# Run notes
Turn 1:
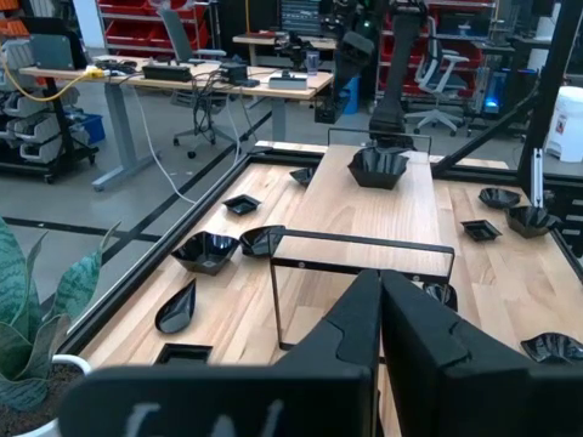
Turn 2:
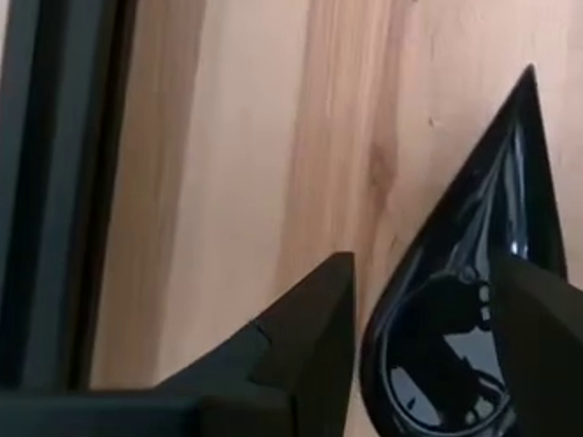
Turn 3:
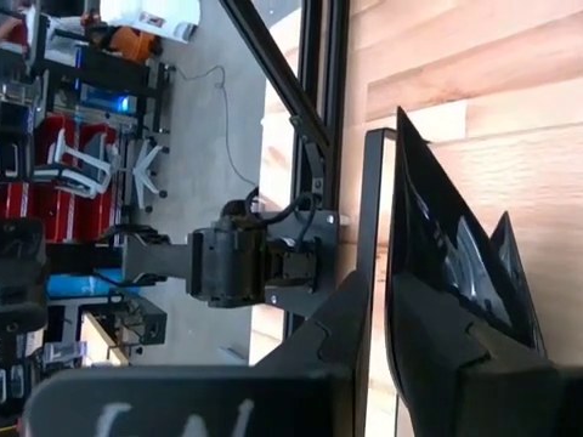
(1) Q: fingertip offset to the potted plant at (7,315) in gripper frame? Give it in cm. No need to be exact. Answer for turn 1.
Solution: Left 30cm, then down 13cm, then forward 19cm
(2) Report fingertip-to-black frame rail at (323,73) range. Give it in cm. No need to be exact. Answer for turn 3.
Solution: 43cm
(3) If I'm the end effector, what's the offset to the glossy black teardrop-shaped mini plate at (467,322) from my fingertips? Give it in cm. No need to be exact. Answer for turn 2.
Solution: Right 1cm, then down 2cm, then forward 1cm
